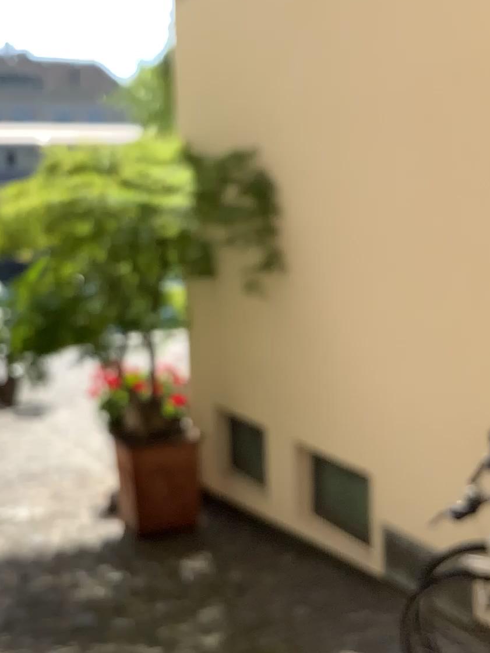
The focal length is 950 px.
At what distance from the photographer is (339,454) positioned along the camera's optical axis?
456 centimetres

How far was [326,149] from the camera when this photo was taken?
4.42m

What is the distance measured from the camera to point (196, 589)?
14.8 feet

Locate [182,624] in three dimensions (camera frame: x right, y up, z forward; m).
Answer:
(-0.26, -1.26, 4.03)

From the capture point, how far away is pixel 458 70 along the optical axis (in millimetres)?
3504

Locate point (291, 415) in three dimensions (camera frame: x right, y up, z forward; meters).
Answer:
(0.24, -0.46, 5.01)

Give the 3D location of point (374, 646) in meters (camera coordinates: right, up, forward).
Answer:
(0.50, -1.23, 3.71)

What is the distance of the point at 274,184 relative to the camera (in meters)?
4.91

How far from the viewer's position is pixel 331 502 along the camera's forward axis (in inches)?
184

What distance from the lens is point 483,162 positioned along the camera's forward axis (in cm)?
342

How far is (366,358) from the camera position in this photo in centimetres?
427

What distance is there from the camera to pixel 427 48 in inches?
144
